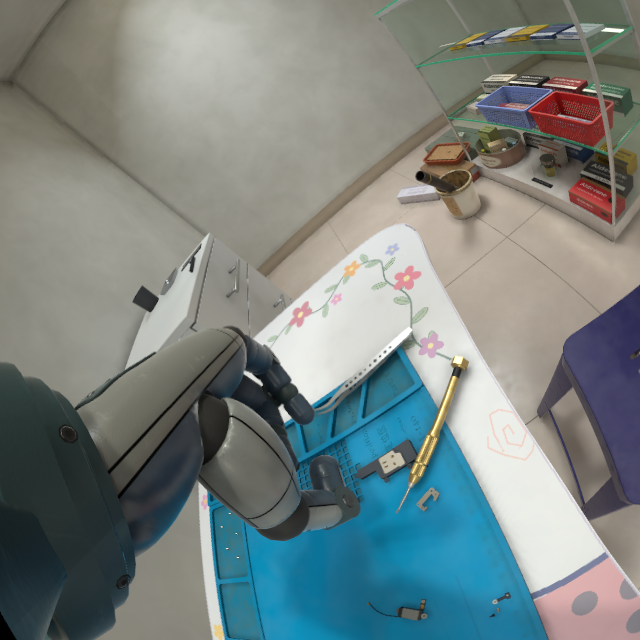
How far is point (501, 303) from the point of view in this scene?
85.7 centimetres

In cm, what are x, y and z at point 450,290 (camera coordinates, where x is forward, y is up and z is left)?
(103.4, 11.2, -49.4)

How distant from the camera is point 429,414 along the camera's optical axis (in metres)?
0.20

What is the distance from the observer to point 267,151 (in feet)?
5.44

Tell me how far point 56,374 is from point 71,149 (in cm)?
147.5

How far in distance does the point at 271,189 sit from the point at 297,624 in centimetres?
204.6

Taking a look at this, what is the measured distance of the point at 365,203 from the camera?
5.987 ft

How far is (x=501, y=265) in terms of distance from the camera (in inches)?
36.36

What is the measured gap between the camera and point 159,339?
0.59 m

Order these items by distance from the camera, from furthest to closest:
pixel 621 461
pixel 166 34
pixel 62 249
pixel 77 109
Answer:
pixel 77 109 → pixel 166 34 → pixel 62 249 → pixel 621 461

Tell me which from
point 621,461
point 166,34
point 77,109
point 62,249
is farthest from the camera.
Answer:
point 77,109

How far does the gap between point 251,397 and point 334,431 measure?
0.13 meters

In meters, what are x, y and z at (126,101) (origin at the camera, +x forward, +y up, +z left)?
(1.190, 1.368, 1.212)

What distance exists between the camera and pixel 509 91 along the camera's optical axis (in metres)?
0.74

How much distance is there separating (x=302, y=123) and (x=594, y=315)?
1.84 m

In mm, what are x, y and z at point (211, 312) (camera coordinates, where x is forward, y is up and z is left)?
(604, 16, 234)

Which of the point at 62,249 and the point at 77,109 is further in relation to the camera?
the point at 77,109

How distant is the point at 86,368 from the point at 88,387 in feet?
0.20

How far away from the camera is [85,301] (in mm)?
772

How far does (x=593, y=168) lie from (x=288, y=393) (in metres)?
1.30

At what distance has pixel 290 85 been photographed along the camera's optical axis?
1413mm

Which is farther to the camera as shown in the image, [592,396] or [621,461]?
[592,396]

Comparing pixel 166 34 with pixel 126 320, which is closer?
pixel 126 320
